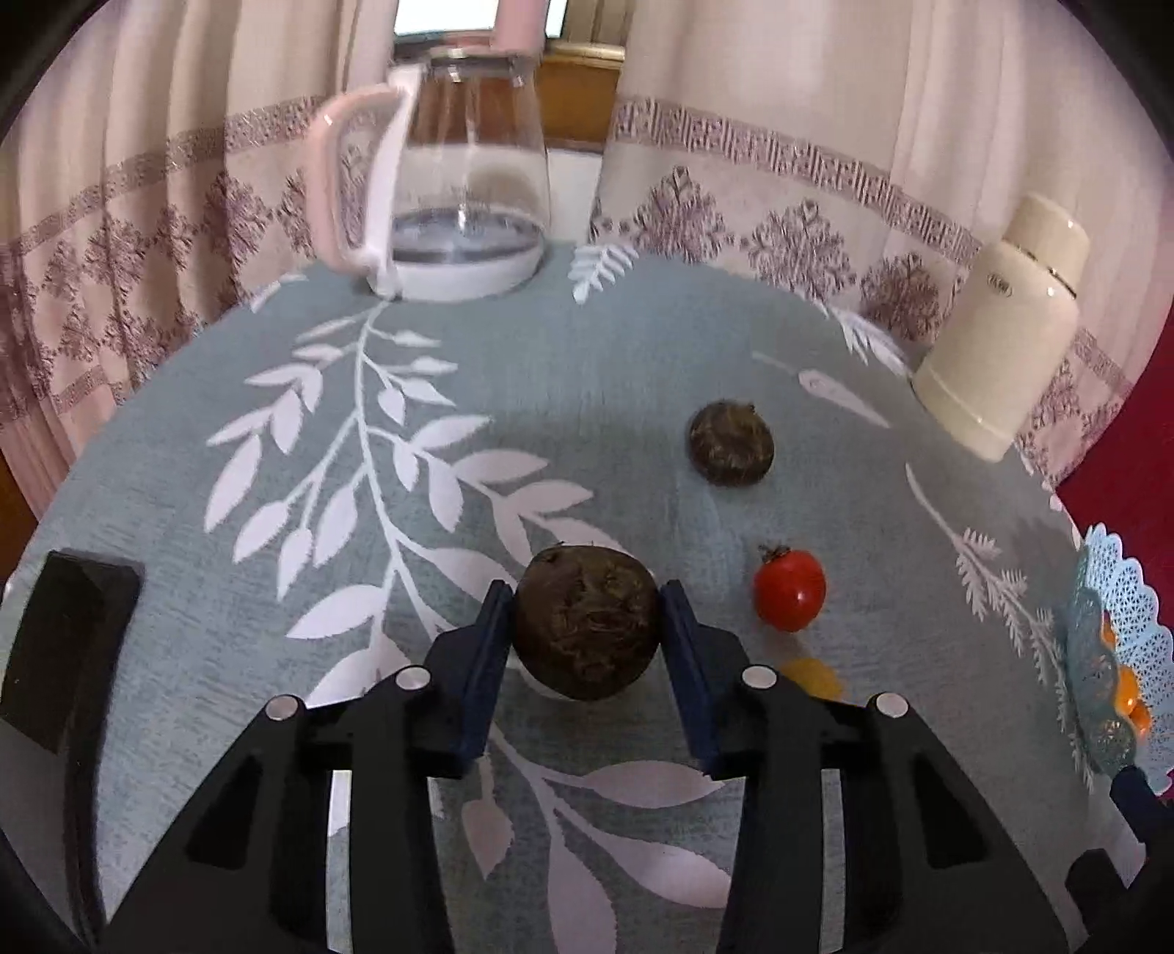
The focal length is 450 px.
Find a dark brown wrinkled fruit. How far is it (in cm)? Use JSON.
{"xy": [585, 610], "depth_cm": 10.4}
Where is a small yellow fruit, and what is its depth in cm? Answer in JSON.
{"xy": [808, 674], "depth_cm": 11.8}
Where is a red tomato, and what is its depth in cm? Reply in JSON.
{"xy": [789, 584], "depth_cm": 14.2}
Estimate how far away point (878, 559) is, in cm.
18.1
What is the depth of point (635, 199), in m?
0.40
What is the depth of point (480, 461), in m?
0.19
